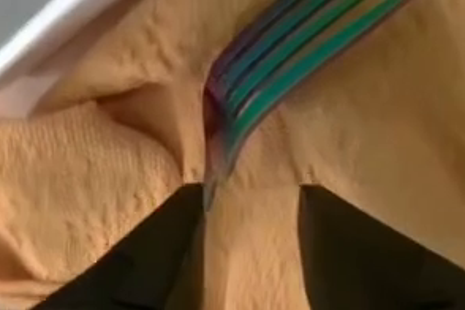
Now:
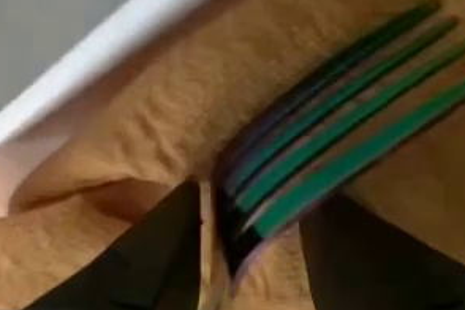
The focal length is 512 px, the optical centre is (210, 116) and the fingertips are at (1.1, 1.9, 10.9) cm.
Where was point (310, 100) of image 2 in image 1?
[292, 7]
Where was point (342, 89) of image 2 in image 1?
out of view
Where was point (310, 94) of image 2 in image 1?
[291, 2]
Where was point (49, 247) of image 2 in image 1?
[68, 143]
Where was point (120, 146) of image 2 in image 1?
[129, 51]
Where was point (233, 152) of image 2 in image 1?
[224, 58]
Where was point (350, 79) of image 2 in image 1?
out of view
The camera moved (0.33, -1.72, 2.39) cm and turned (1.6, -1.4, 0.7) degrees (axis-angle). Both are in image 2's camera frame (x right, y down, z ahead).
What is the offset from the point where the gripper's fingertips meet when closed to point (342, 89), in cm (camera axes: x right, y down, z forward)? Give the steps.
Match in image 1: out of view, so can't triangulate
Depth by eye: about 9.4 cm
Right of the camera = (x - centre x) * depth / focal length = (342 - 210) * 9.4 / 512 = 2.4 cm
Down from the camera = (y - centre y) * depth / focal length = (89 - 116) * 9.4 / 512 = -0.5 cm
Offset = (right, down, depth) - fingertips = (2.4, -0.5, 9.4) - (1.1, 1.9, 10.9) = (1.3, -2.4, -1.5) cm
Between the fingers? no
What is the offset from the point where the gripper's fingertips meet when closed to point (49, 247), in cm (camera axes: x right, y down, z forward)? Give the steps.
Match in image 1: (68, 143)
Lens distortion: small
With the camera's turn undone = (68, 143) rotated by (-1.6, 1.4, -0.7) degrees = (82, 159)
Parallax in y = 159 - 247 = -88 px
Pixels from centre = 159 - 116 = 43 px
Depth = (focal length * move down - pixels from centre * move ahead) / parallax = (512 * (-1.72) - 43 * 2.39) / (-88) = (-880.64 - 102.77) / (-88) = -983.41 / (-88) = 11.2 cm
Right of the camera = (x - centre x) * depth / focal length = (49 - 210) * 11.2 / 512 = -3.5 cm
Down from the camera = (y - centre y) * depth / focal length = (247 - 116) * 11.2 / 512 = 2.9 cm
Offset = (right, down, depth) - fingertips = (-3.5, 2.9, 11.2) - (1.1, 1.9, 10.9) = (-4.6, 1.0, 0.3) cm
Between the fingers? maybe
